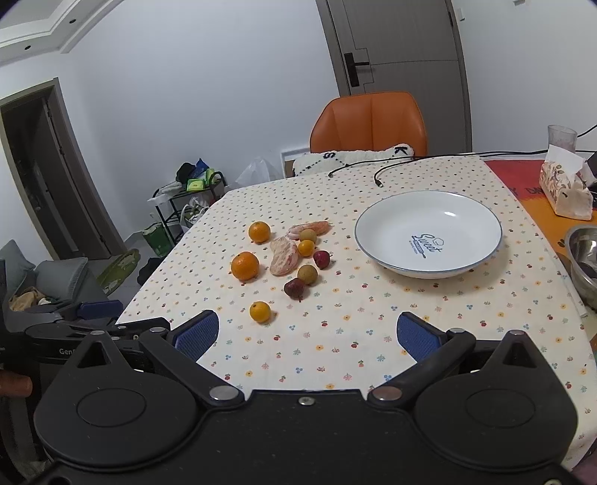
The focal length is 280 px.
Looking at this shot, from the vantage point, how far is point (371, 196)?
53.8 centimetres

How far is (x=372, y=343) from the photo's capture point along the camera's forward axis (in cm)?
26.7

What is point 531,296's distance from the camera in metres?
0.242

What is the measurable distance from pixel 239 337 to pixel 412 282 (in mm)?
220

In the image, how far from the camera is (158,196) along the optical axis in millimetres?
2001

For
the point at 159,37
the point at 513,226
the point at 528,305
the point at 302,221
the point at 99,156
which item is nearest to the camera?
the point at 528,305

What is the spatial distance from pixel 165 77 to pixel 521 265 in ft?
7.696

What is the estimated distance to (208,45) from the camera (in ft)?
4.918

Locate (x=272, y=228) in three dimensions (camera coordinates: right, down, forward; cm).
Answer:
(-6.6, -3.3, 52.4)

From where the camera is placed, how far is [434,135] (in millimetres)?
1670

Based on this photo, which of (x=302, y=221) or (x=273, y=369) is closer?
(x=273, y=369)

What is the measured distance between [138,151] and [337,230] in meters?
2.357

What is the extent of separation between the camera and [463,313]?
0.262m

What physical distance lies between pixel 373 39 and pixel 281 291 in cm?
175.3

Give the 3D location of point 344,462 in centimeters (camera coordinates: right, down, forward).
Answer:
(0.6, 3.8, 3.7)

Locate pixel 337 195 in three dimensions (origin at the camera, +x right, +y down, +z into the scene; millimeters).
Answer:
(64, -107, 583)

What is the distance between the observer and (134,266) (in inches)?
85.38

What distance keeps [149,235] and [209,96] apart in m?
1.236

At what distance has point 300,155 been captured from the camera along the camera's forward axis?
187.9 centimetres

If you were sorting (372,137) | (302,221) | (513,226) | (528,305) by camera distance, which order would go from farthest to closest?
(372,137)
(302,221)
(513,226)
(528,305)

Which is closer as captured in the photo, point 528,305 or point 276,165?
point 528,305

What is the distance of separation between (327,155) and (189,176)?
138.5 cm

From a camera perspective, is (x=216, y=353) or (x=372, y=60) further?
(x=372, y=60)
